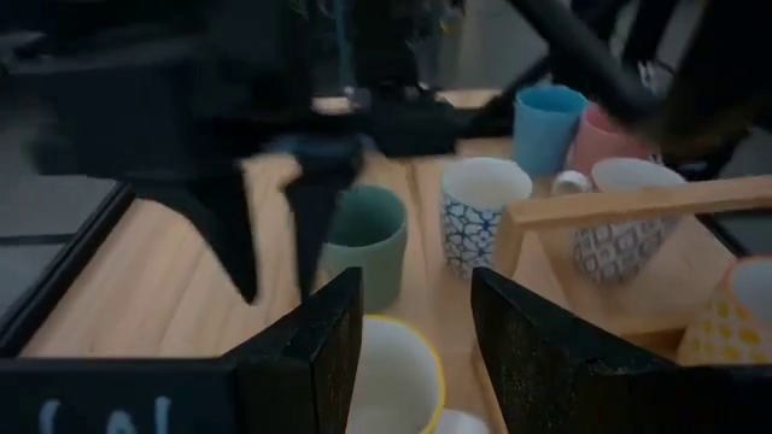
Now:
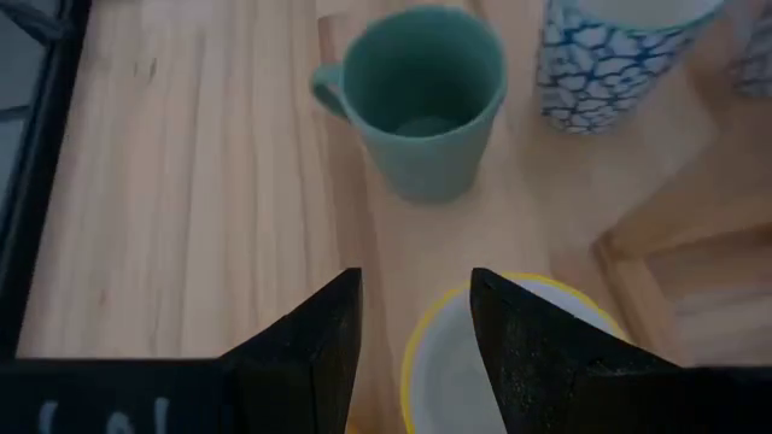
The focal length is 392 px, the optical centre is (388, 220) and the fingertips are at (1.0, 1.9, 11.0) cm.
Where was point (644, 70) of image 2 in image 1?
[490, 233]
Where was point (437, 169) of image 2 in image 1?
[366, 275]
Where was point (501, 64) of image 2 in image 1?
[405, 214]
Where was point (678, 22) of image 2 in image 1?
[496, 206]
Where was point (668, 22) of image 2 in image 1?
[492, 206]
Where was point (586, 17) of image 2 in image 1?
[452, 199]
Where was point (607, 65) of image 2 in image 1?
[469, 228]
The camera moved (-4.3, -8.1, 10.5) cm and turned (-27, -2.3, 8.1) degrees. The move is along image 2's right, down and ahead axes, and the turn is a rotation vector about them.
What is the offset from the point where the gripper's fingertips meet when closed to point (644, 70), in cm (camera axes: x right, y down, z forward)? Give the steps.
Match in image 1: (490, 233)
Lens distortion: small
With the camera's turn undone = (490, 233) rotated by (27, 2.3, -8.1) degrees = (507, 17)
Disparity in x = 507 - 644 = -137 px
Pixels from centre = 507 - 388 = 119 px
Depth = (focal length * move right - pixels from centre * move ahead) / disparity = (392 * (-4.3) - 119 * 10.5) / (-137) = (-1685.6 - 1249.5) / (-137) = -2935.1 / (-137) = 21.4 cm
Right of the camera: about 14.1 cm
Down from the camera: about -8.4 cm
Offset = (right, down, depth) - fingertips = (14.1, -8.4, 21.4) - (1.0, 1.9, 11.0) = (13.1, -10.3, 10.4) cm
Between the fingers? no
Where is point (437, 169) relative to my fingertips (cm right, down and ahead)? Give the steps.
Match in image 1: (366, 275)
Lens distortion: small
With the camera's turn undone = (366, 275) rotated by (27, 2.3, -8.1) degrees = (376, 87)
Disparity in y = 87 - 169 = -82 px
Pixels from centre = 87 - 220 = -133 px
Depth = (focal length * move down - pixels from centre * move ahead) / disparity = (392 * (-8.1) - (-133) * 10.5) / (-82) = (-3175.2 - (-1396.5)) / (-82) = -1778.7 / (-82) = 21.7 cm
Right of the camera = (x - centre x) * depth / focal length = (437 - 388) * 21.7 / 392 = 2.7 cm
Down from the camera = (y - centre y) * depth / focal length = (169 - 220) * 21.7 / 392 = -2.8 cm
Offset = (right, down, depth) - fingertips = (2.7, -2.8, 21.7) - (1.0, 1.9, 11.0) = (1.7, -4.7, 10.7) cm
Between the fingers? no
